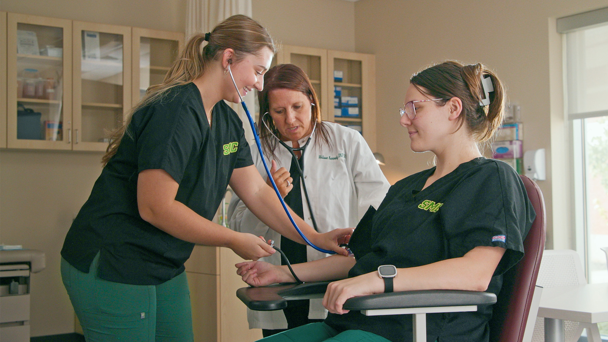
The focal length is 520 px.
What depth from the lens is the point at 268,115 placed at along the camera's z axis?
6.19ft

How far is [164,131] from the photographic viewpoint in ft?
4.11

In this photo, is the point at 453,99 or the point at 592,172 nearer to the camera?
the point at 453,99

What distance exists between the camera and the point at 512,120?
12.0ft

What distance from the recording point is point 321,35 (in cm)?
493

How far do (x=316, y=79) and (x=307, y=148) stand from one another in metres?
2.79

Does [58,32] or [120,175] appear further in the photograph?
[58,32]

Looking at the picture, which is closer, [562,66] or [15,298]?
[15,298]

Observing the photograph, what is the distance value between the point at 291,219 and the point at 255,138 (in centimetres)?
27

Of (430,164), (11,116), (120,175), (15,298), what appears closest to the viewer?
(120,175)

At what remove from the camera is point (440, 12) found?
427 centimetres

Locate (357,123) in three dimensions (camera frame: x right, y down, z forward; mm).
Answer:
(486, -437, 4770)

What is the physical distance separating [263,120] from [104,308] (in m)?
0.88

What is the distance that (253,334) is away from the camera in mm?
3043

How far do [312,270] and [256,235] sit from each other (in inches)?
14.6

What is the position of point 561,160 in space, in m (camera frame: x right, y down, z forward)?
(1.75, -0.07, 3.54)

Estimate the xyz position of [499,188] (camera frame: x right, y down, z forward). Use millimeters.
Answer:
(436, 38, 1160)

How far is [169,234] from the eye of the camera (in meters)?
1.32

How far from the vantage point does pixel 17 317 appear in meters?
2.84

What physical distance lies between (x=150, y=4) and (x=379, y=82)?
6.88ft

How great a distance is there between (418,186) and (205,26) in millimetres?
2862

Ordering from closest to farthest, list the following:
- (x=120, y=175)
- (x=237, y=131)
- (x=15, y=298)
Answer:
(x=120, y=175) → (x=237, y=131) → (x=15, y=298)

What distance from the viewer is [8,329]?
2.81 m
